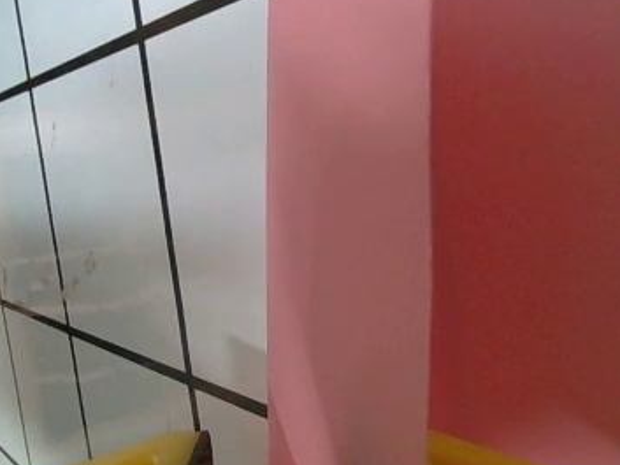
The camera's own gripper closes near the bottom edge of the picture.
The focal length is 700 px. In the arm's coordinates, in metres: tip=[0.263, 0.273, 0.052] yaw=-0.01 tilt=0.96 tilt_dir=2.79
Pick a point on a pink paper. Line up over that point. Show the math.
Pink paper: at (369, 409)
Where the gripper would land: (483, 382)
Error right in the image ≈ 0.012 m (as if seen from straight overhead; perspective puts the point's pixel left of the landing spot)
Error up in the image ≈ 0.011 m (as if seen from straight overhead; perspective puts the point's pixel below the landing spot)
Image right, in the arm's axes = (cos(yaw), sin(yaw)) = (cos(-0.01), sin(-0.01)) = (1.000, -0.010)
Image up, in the arm's axes = (-sin(yaw), cos(yaw)) = (0.010, 1.000)
Move = error right × image right + error up × image up = 0.012 × (1.000, -0.010) + 0.011 × (0.010, 1.000) = (0.012, 0.011) m
New position = tip + move = (0.263, 0.273) + (0.012, 0.011) = (0.275, 0.284) m
Distance to move = √(0.012² + 0.011²) = 0.016 m
Lined up already (within 0.02 m)? 0.016 < 0.02, so yes
